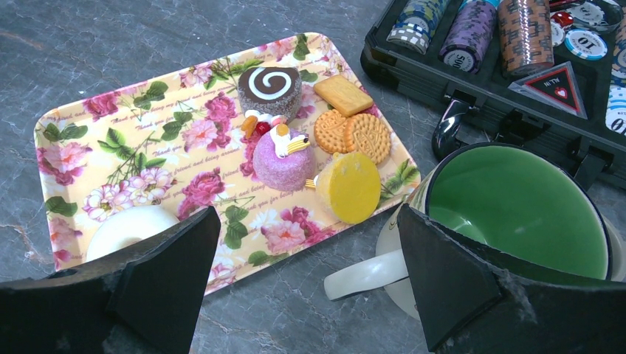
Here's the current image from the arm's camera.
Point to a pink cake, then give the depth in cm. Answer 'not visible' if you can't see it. x=286, y=161, 26.2 cm
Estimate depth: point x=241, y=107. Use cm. 29.3 cm
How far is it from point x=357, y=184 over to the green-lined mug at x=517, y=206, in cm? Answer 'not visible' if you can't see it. 11.2 cm
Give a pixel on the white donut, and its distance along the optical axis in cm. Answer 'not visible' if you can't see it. x=133, y=227, 22.8 cm
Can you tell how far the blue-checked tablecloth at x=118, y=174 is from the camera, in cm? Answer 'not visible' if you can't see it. not visible
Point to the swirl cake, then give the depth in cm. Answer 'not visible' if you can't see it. x=268, y=87, 28.5 cm
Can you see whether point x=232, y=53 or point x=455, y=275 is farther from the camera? Point x=232, y=53
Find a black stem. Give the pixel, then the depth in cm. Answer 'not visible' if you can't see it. not visible
